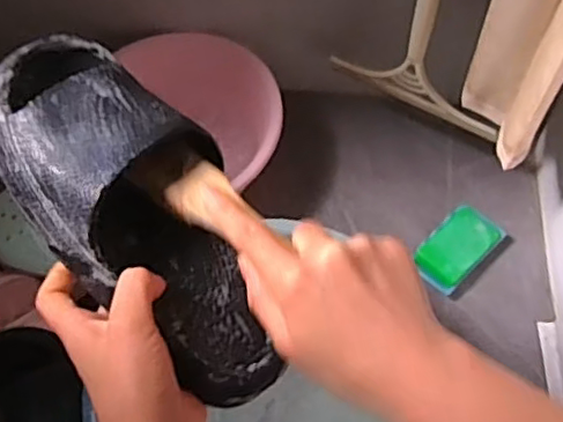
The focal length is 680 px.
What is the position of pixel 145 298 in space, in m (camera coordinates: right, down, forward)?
(-0.074, 0.048, 0.370)

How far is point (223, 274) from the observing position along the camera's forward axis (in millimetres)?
435

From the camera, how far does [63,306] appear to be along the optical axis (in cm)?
40.1

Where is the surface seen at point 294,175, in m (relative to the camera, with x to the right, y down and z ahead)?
(0.019, -0.053, 1.014)

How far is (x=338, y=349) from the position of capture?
0.350m

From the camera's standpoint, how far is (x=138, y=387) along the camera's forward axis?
13.69 inches

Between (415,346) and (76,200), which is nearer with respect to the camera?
(415,346)

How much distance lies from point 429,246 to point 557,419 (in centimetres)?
59.8

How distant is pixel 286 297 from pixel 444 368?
85 mm

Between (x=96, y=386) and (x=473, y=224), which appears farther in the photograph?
(x=473, y=224)

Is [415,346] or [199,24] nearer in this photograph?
[415,346]

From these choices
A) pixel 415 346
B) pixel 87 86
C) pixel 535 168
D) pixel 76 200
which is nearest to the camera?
pixel 415 346

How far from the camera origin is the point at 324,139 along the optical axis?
1.044 m

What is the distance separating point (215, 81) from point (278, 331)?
63.6 cm

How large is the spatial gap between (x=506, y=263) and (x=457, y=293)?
8.1 centimetres

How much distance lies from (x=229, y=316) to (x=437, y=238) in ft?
1.818

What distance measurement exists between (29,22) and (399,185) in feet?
2.064

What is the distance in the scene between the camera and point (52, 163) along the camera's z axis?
395mm

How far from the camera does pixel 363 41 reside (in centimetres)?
94.2

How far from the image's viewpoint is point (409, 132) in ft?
3.466

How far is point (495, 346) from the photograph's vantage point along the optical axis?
889 mm

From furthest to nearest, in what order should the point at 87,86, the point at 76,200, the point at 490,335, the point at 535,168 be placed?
1. the point at 535,168
2. the point at 490,335
3. the point at 87,86
4. the point at 76,200

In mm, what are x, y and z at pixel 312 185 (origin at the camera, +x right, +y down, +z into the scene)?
(45, -37, 1007)
